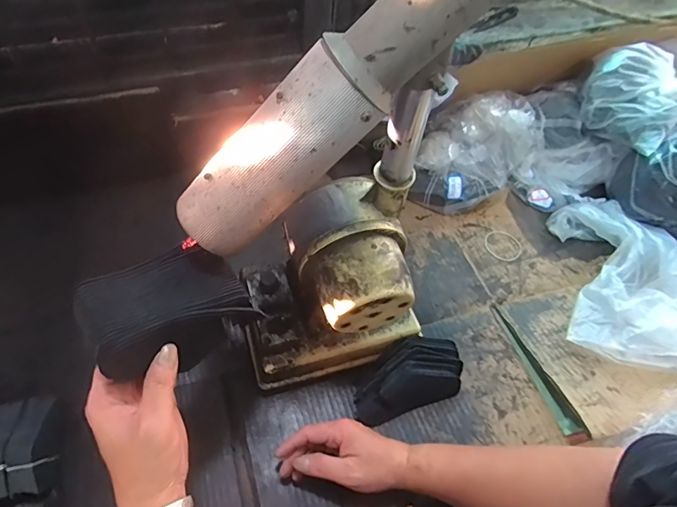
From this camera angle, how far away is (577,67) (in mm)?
771

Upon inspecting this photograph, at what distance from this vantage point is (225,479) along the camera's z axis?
19.24 inches

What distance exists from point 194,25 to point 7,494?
0.559 m

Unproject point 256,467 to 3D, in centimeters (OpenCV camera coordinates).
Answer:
(-9.5, 24.7, 50.0)

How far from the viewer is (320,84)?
0.266m

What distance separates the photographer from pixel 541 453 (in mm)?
424

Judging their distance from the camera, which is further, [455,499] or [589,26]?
[589,26]

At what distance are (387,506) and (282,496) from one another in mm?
117

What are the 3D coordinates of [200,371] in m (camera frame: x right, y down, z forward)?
(-0.179, 0.151, 0.549)

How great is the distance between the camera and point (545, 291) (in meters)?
0.668

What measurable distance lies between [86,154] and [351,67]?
0.574 m

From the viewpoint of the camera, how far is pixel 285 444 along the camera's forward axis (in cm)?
46.9

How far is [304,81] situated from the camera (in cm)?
27.0

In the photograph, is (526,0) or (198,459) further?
(526,0)

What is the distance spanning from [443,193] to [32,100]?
22.92 inches

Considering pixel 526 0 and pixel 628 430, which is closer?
pixel 628 430

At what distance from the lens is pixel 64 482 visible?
1.495 feet

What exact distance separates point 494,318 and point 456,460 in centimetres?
24.1

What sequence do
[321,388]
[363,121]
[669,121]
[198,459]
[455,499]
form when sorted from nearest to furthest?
1. [363,121]
2. [455,499]
3. [198,459]
4. [321,388]
5. [669,121]

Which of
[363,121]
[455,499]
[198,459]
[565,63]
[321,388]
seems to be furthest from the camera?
[565,63]

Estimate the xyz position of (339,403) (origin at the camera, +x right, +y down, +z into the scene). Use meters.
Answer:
(0.000, 0.189, 0.557)

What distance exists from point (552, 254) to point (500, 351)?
0.635 ft

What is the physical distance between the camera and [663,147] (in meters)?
0.667
